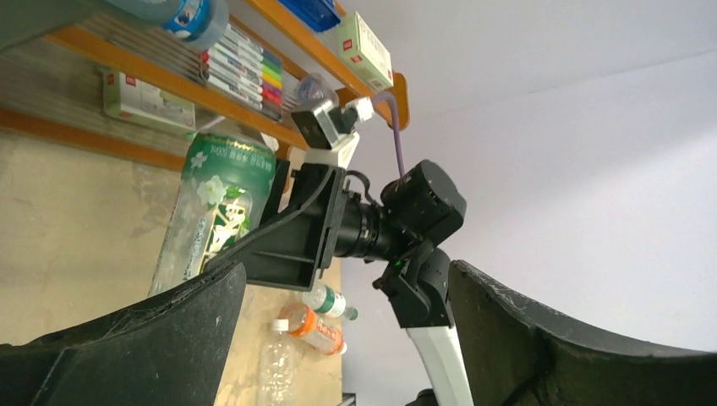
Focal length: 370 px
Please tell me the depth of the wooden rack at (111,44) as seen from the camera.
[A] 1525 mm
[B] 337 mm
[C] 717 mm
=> B
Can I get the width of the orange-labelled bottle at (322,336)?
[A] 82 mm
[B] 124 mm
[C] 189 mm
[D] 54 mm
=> D
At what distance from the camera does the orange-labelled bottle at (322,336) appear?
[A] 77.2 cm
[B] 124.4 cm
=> A
